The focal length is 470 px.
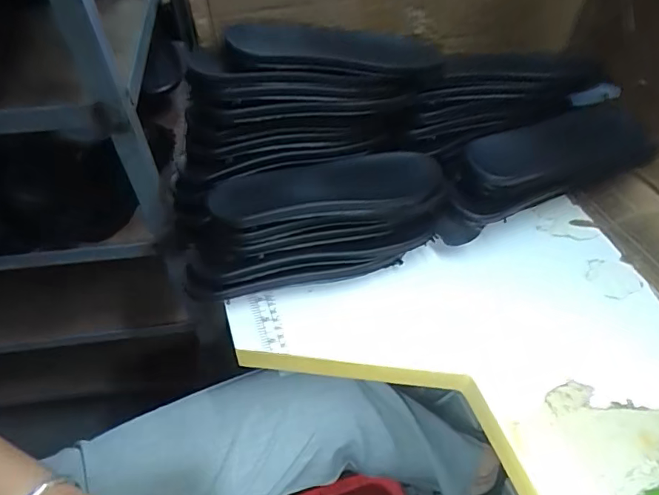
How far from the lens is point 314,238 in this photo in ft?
1.561

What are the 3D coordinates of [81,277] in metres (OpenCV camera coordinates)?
(-0.455, 0.055, 0.855)

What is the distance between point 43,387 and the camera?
3.558 feet

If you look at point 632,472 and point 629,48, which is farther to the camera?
point 629,48

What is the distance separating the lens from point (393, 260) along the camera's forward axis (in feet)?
1.624

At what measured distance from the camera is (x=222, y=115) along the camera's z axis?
51.1 centimetres

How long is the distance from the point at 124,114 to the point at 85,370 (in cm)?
82.7

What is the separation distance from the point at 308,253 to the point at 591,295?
12.18 inches

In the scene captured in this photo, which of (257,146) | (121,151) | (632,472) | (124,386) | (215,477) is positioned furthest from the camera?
(124,386)

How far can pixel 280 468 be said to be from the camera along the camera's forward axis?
501 mm

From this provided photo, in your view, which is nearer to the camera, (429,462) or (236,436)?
(236,436)

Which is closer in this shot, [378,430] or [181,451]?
[181,451]

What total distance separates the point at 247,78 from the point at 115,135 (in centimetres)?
19.3

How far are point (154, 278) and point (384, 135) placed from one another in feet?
1.758

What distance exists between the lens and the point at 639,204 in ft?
1.852

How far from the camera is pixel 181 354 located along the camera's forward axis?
1143 millimetres

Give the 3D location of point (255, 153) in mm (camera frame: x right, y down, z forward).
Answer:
(-82, -106, 522)

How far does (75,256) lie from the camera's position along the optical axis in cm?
72.0

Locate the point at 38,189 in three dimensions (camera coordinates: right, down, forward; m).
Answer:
(-0.396, -0.079, 0.634)

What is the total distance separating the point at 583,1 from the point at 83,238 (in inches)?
29.95

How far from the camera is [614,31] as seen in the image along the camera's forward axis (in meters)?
0.568

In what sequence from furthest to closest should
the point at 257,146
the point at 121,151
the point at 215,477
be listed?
1. the point at 121,151
2. the point at 257,146
3. the point at 215,477

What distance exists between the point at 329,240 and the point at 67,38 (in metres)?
0.339
